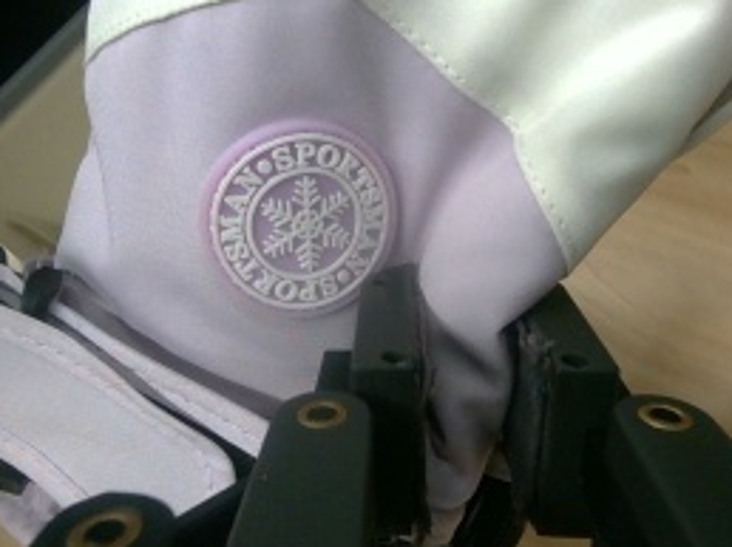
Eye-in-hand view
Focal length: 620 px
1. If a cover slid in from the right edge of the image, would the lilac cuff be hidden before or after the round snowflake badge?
Before.
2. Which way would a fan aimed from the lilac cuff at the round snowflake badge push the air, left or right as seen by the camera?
Left.
